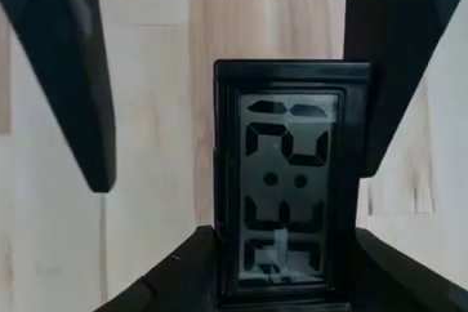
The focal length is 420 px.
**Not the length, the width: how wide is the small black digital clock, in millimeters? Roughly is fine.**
33 millimetres

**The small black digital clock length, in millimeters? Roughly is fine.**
58 millimetres

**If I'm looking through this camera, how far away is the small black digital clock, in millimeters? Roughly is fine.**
94 millimetres

